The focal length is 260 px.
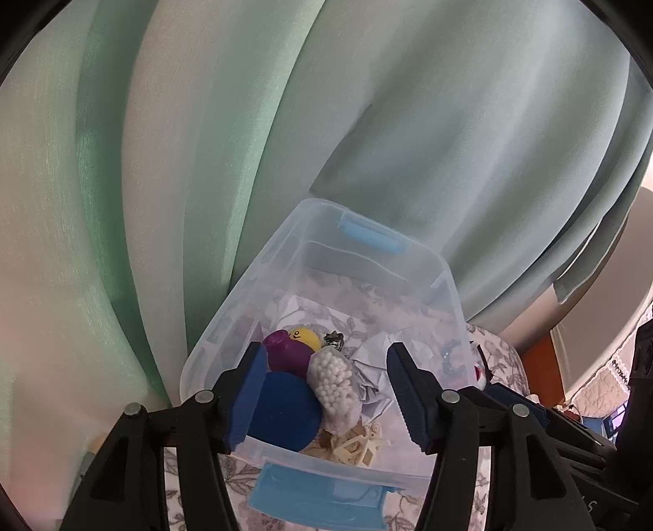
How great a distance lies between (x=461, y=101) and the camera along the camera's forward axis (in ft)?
0.758

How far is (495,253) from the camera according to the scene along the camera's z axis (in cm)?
35.6

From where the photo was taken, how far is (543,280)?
36.6 cm

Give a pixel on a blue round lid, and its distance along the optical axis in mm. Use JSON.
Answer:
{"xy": [285, 412], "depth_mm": 183}

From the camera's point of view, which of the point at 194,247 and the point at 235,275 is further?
the point at 235,275

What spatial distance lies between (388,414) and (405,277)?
0.197m

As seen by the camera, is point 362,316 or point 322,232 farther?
point 362,316

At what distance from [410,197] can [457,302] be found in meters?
0.162

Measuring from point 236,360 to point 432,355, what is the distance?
19.5cm

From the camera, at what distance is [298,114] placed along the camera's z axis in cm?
27.7

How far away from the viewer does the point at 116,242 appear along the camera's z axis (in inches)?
7.51

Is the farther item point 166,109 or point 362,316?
point 362,316

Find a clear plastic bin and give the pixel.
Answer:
[227, 312]

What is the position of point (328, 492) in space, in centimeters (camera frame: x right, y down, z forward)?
(0.2, 13.6, 10.9)

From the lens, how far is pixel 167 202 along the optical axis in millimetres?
143

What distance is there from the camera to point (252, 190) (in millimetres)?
340

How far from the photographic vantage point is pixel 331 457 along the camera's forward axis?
0.686 feet

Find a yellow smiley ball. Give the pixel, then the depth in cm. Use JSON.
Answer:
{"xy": [304, 336], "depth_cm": 30.4}

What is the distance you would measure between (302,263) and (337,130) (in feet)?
0.651

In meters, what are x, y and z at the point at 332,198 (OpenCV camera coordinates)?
(0.009, -0.100, 0.376)
